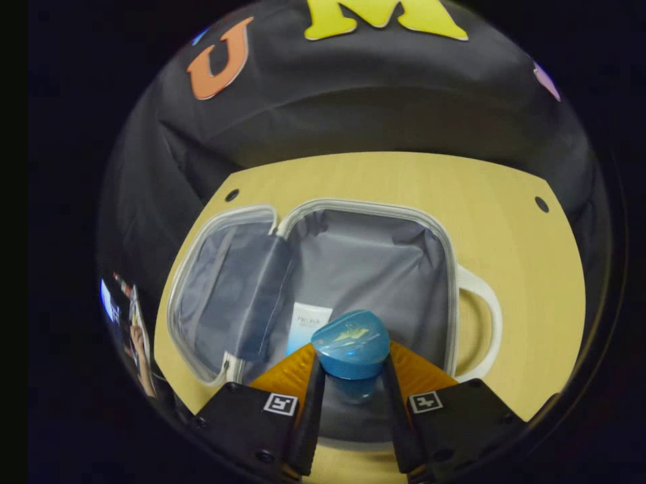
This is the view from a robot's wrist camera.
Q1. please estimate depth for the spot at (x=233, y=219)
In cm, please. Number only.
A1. 38

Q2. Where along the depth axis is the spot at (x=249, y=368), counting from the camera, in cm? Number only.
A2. 20

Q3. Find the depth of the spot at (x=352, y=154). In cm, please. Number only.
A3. 52

